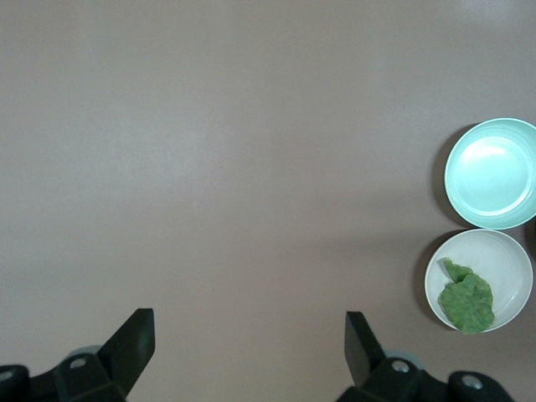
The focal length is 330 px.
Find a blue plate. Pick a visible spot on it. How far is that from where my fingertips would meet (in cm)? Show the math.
Where the fingertips would meet: at (250, 327), depth: about 16.4 cm
Blue plate: at (490, 171), depth: about 58.8 cm
Ahead = object depth - fingertip depth = 58.8 - 16.4 = 42.4 cm
Right of the fingertips: about 41.2 cm
Down from the fingertips: about -12.3 cm
Total distance = sqrt(ahead^2 + right^2 + down^2) = sqrt(42.4^2 + 41.2^2 + (-12.3)^2) = 60.4 cm
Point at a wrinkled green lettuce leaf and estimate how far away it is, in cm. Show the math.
Pixel: (466, 301)
Edges: (458, 282), (482, 330)
Span in pixels = sqrt((482 - 458)^2 + (330 - 282)^2) = 54 px
Physical span: about 10.2 cm
Depth = focal length * physical span / span in pixels = 330 * 10.2 / 54 = 62.3 cm
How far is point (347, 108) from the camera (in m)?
0.585
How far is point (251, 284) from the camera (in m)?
0.620
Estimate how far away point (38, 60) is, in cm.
57.9
